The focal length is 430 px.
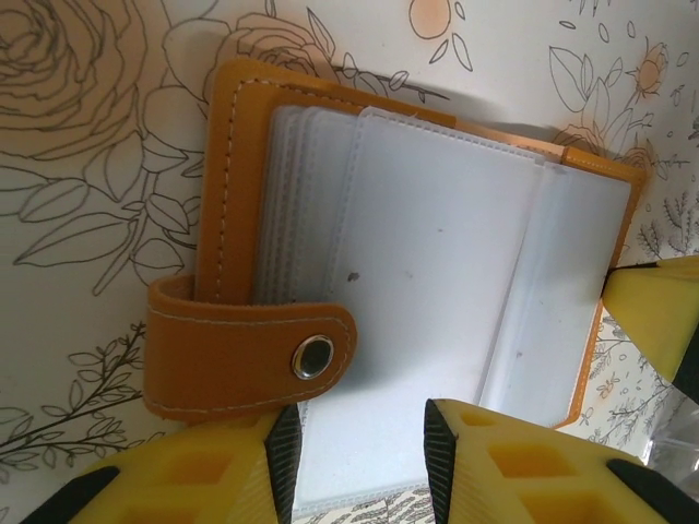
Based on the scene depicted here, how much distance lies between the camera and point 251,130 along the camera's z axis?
0.077 metres

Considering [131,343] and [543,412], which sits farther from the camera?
[543,412]

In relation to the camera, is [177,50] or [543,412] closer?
[177,50]

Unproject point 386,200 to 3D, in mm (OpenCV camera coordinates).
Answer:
(7, -13, 88)

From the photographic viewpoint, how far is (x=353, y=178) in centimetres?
8.3

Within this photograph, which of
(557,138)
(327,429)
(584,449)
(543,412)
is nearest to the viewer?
(584,449)

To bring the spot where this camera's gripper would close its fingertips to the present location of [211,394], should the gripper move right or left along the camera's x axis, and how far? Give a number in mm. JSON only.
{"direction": "left", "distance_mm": 26}

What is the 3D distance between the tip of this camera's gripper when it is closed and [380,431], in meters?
0.015

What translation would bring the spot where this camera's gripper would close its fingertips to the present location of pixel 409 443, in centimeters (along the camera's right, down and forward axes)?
(1.3, 1.4, 1.9)

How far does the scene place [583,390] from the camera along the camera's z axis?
6.88 inches

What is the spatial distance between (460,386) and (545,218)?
2.09 inches

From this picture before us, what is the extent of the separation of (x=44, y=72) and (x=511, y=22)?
0.353 feet

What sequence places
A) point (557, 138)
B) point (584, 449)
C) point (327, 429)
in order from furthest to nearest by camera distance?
point (557, 138), point (327, 429), point (584, 449)

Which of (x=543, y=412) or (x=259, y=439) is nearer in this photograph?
(x=259, y=439)

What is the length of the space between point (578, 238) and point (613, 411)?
0.122 m

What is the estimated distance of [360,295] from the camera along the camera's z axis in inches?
3.60

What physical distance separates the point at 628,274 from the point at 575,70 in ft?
0.240

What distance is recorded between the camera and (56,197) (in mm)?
70

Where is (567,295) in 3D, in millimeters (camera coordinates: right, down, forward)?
(72, 11, 142)

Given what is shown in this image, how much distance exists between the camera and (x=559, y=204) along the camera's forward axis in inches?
4.83

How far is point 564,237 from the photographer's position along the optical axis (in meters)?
0.130

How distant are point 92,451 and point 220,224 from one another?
0.172 feet

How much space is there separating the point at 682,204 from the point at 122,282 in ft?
0.736

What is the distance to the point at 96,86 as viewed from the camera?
70 millimetres

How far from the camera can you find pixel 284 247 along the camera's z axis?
8.2 centimetres

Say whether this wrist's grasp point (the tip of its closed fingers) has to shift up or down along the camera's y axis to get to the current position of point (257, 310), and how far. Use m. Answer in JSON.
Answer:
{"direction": "up", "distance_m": 0.026}

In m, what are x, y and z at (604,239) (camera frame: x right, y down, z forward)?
(0.088, -0.008, 0.147)
